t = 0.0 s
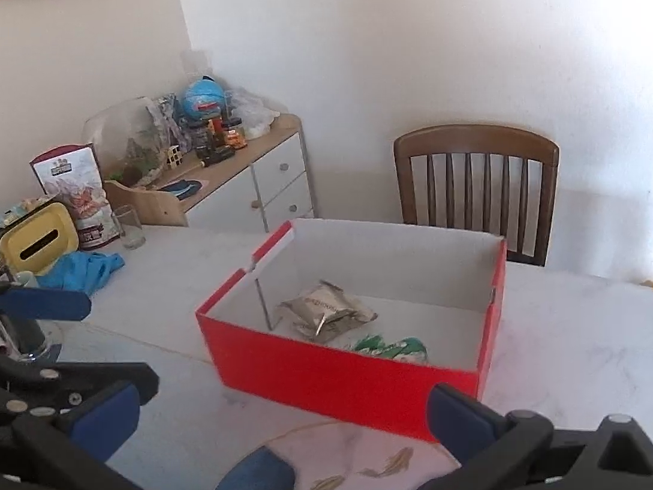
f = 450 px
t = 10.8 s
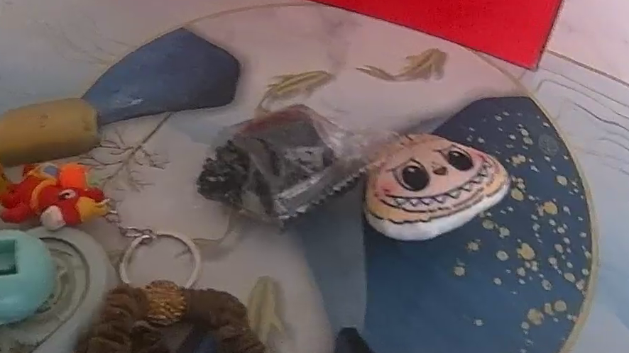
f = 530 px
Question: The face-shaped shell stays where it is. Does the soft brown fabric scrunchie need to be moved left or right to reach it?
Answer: Right

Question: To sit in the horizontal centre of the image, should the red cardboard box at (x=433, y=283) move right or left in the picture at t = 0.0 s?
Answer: Left

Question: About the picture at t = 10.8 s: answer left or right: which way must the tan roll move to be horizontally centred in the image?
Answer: Right

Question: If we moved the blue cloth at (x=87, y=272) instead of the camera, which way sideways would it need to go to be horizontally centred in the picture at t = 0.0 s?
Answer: Right

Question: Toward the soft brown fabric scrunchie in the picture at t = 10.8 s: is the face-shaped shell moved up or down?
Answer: Down

